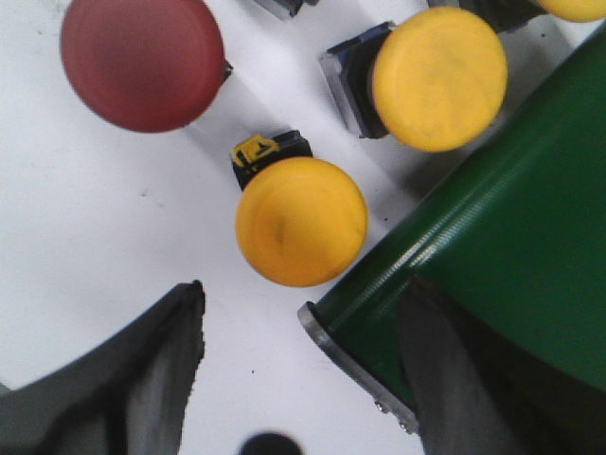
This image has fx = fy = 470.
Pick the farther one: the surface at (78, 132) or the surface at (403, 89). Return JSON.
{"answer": "surface at (78, 132)"}
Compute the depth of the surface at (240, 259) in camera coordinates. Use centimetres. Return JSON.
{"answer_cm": 21.0}
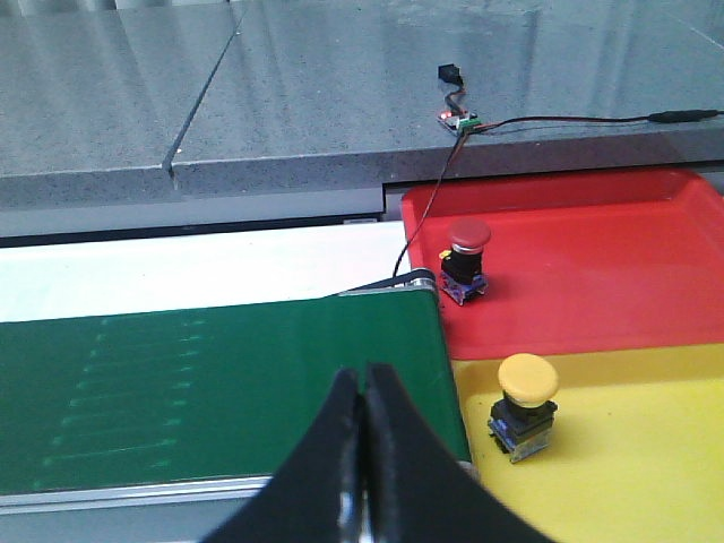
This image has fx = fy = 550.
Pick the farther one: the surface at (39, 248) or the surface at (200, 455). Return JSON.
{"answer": "surface at (39, 248)"}
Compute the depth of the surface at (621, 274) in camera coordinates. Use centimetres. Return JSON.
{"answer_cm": 53.2}
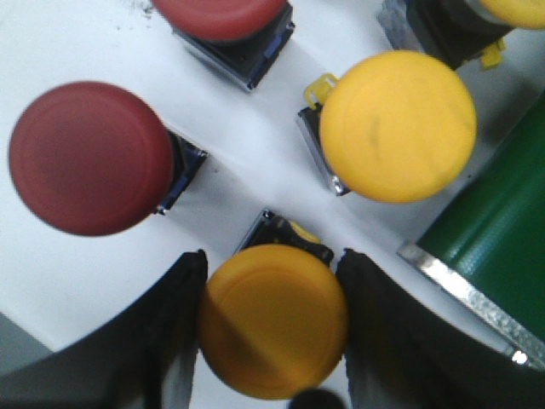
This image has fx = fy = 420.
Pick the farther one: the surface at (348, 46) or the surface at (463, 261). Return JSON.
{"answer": "surface at (348, 46)"}
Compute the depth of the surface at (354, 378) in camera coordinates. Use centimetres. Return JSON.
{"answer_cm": 10.0}
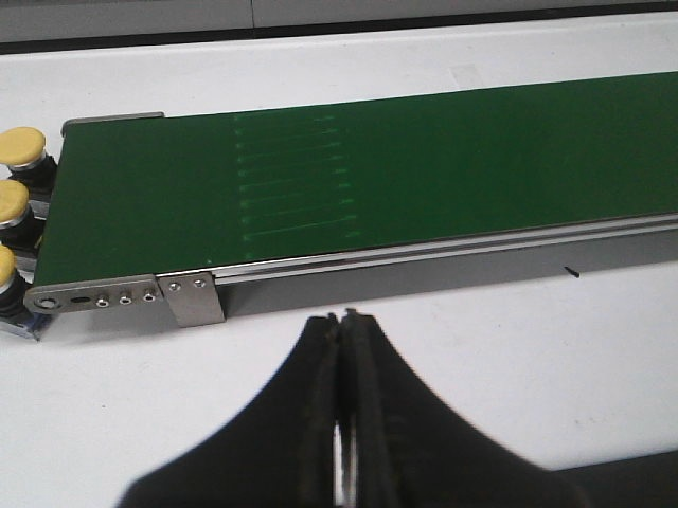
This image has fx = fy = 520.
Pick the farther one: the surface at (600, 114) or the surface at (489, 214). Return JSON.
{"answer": "surface at (600, 114)"}
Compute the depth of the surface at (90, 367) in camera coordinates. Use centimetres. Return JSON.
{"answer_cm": 37.1}
